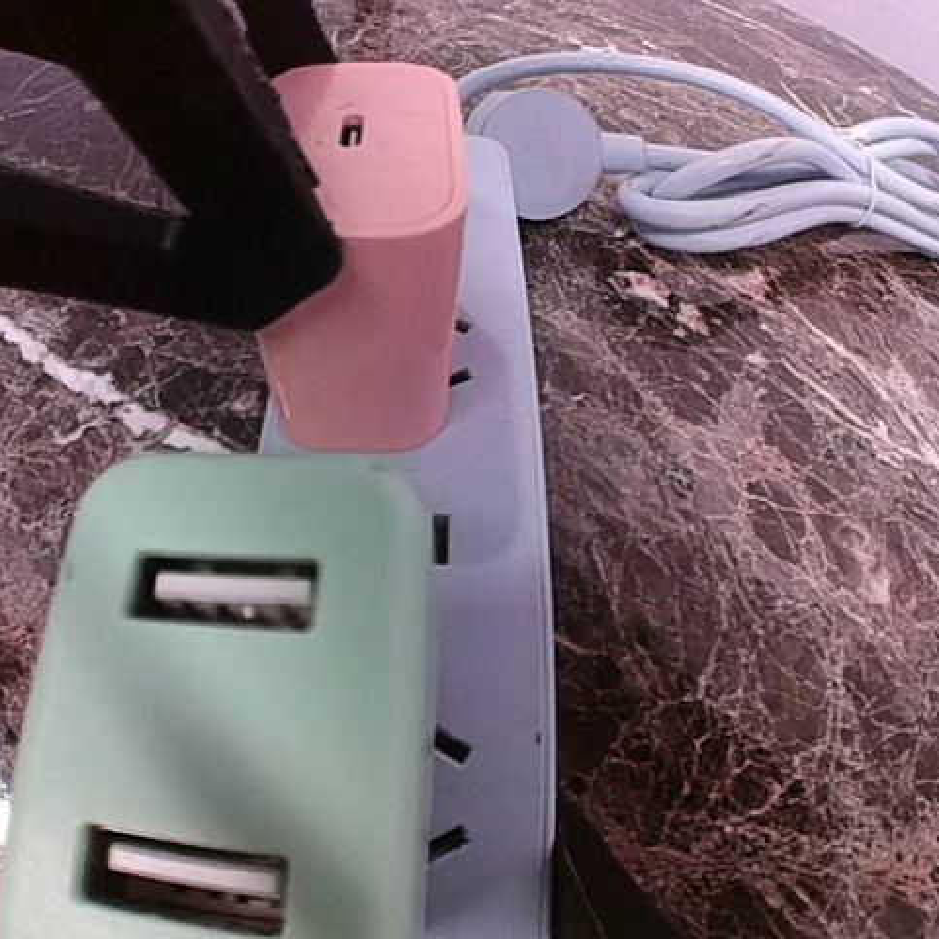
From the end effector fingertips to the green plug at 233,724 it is 0.070 m.
